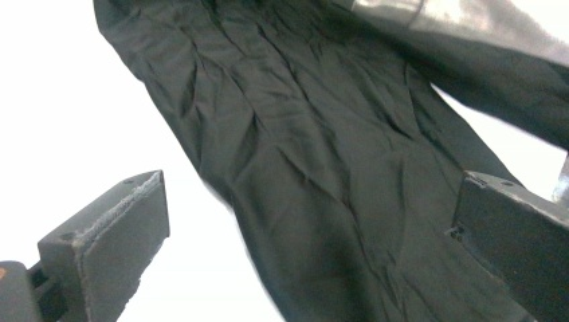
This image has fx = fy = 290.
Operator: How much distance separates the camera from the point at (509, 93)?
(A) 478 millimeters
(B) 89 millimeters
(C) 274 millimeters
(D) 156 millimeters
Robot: (C) 274 millimeters
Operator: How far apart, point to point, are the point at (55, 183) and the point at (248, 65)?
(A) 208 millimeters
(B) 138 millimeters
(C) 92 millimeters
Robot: (B) 138 millimeters
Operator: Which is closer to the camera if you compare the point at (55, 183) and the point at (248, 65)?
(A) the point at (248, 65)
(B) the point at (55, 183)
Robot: (B) the point at (55, 183)
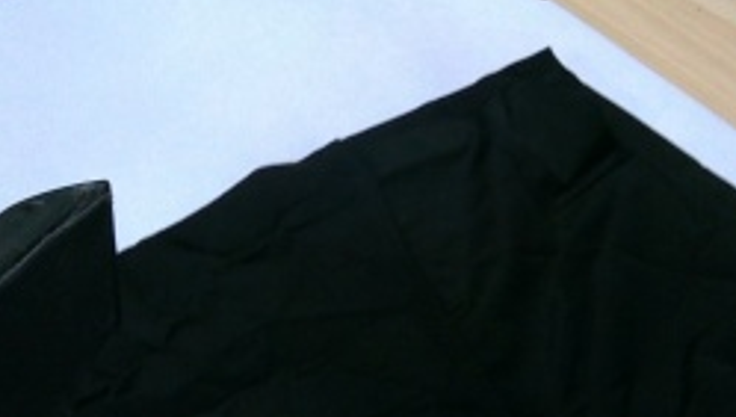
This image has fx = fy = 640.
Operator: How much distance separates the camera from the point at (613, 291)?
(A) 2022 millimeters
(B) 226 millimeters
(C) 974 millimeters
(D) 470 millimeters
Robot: (B) 226 millimeters
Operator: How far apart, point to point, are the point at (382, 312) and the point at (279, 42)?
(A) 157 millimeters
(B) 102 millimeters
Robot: (A) 157 millimeters
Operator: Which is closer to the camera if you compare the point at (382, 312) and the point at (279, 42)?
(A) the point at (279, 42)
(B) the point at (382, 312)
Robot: (B) the point at (382, 312)
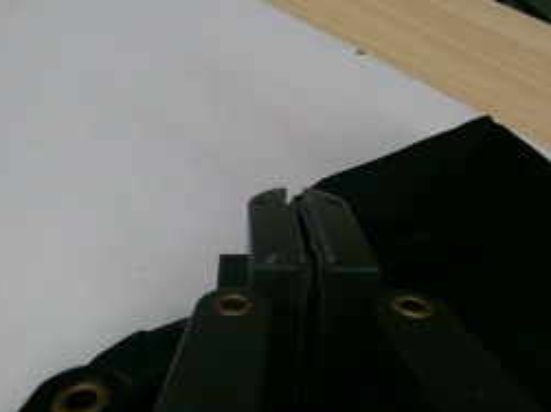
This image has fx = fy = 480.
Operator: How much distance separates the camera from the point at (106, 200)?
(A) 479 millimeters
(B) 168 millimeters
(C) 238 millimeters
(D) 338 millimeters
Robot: (B) 168 millimeters
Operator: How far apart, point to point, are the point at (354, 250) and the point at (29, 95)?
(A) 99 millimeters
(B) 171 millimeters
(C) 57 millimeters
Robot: (B) 171 millimeters
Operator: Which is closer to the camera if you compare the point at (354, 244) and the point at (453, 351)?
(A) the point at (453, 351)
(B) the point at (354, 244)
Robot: (A) the point at (453, 351)
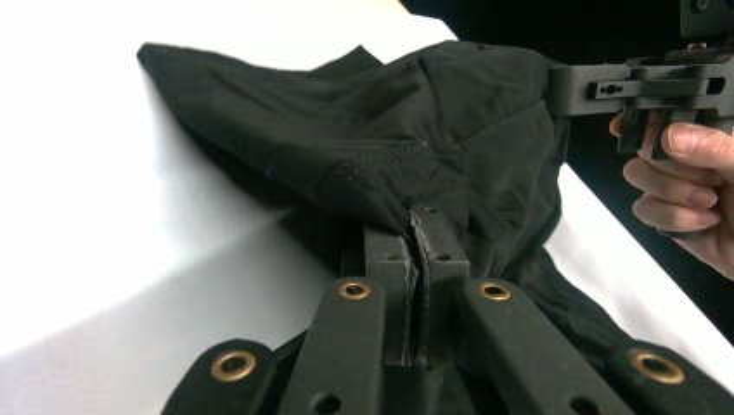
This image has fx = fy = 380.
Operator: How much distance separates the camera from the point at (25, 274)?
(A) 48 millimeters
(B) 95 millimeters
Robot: (B) 95 millimeters
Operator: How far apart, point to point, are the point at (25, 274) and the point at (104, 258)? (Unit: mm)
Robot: 17 millimeters
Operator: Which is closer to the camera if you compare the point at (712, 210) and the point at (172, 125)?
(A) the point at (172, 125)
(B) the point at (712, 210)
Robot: (A) the point at (172, 125)
